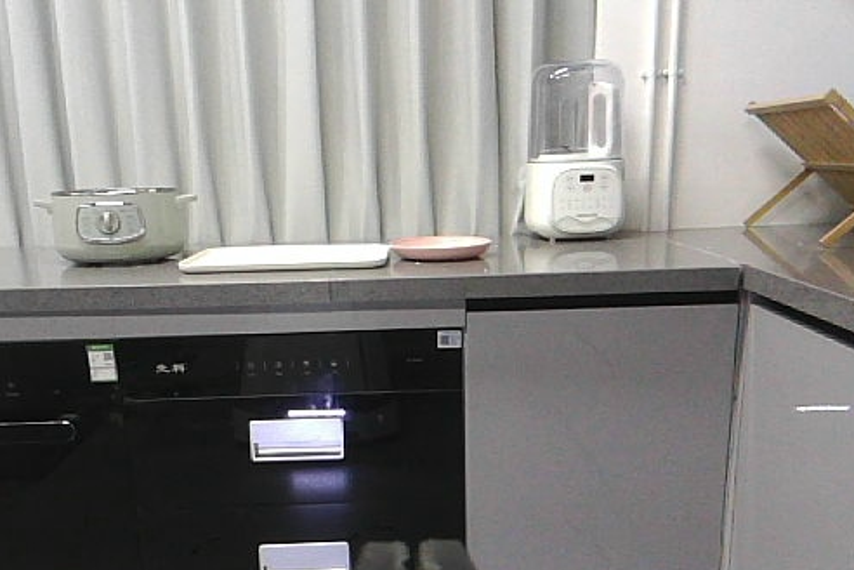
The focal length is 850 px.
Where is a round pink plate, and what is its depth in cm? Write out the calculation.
Pixel: (440, 247)
Edge pixels: (391, 248), (490, 248)
Size in pixels = 490 − 391 = 99 px
Real size ≈ 18.8 cm
Distance from the camera = focal length × real size / size in pixels = 850 × 18.8 / 99 = 161.4 cm
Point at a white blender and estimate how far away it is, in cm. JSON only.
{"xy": [575, 153], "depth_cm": 184.2}
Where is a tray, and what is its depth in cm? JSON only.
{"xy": [285, 258], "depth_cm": 165.4}
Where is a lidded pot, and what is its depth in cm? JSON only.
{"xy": [113, 221], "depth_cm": 160.7}
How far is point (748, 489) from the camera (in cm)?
141.7
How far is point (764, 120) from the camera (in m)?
1.916
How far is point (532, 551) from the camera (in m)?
1.508
